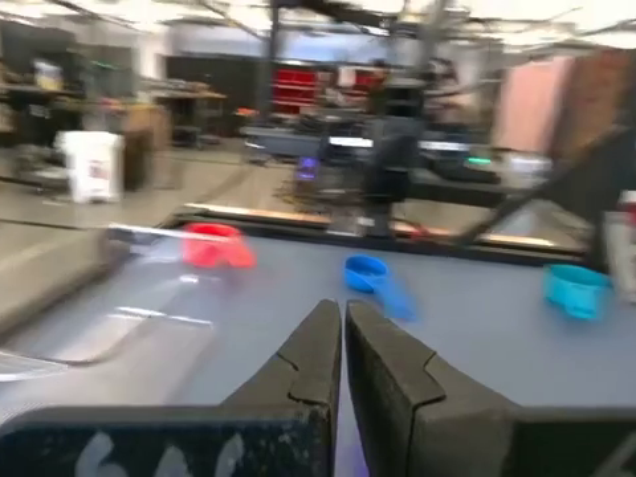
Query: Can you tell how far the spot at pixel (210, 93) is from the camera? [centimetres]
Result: Roughly 509.8cm
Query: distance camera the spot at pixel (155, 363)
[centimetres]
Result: Roughly 39.0cm
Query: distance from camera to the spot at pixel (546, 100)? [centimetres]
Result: Roughly 424.2cm
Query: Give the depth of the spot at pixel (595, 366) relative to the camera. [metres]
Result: Roughly 0.458m
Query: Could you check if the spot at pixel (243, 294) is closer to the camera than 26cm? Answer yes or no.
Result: No
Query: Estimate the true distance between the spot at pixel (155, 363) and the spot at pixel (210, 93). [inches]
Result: Roughly 204.2in
